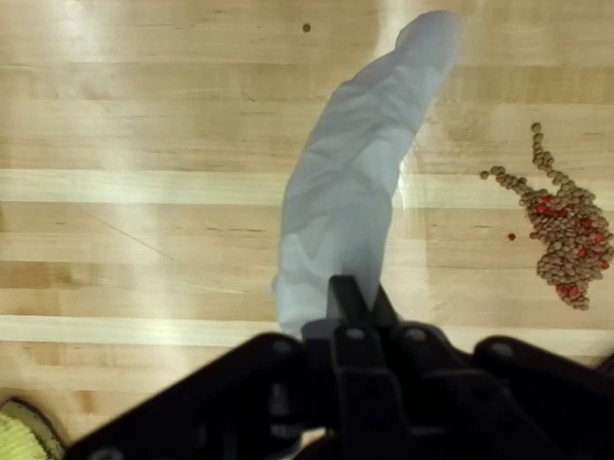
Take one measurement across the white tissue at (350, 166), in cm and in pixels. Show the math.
Actual size ≈ 3.4 cm
Endpoints: (303, 151), (397, 182)
Size in the image = √((397 - 303)² + (182 - 151)²) = 99 px
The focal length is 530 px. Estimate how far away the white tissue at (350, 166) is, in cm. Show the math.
Depth = focal length · actual size / size in the image = 530 · 3.4 / 99 = 18.2 cm
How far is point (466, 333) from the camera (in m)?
0.451
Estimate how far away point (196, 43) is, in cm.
36.6
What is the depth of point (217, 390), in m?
0.104
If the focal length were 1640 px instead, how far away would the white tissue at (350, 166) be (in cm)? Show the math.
Depth = focal length · actual size / size in the image = 1640 · 3.4 / 99 = 56.3 cm
